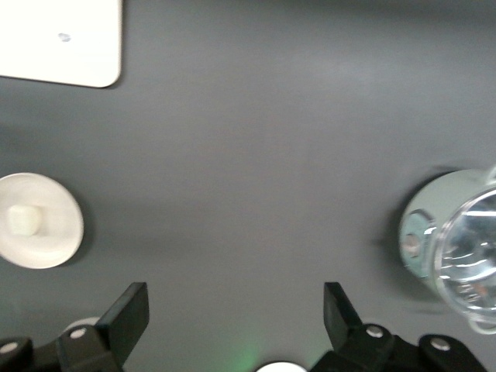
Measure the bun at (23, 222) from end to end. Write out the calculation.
True span ~ 5.8 cm
Edge pixels: (23, 235), (25, 205)
Span in pixels = sqrt((25 - 23)**2 + (235 - 205)**2) = 30 px
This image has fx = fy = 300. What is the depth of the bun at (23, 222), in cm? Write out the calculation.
Distance from the camera = focal length * true span / span in pixels = 300 * 5.8 / 30 = 58.0 cm
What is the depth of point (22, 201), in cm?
59.7
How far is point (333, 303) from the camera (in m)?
0.13
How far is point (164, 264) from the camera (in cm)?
63.0
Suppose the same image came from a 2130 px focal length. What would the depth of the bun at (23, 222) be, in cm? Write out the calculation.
Distance from the camera = focal length * true span / span in pixels = 2130 * 5.8 / 30 = 411.8 cm
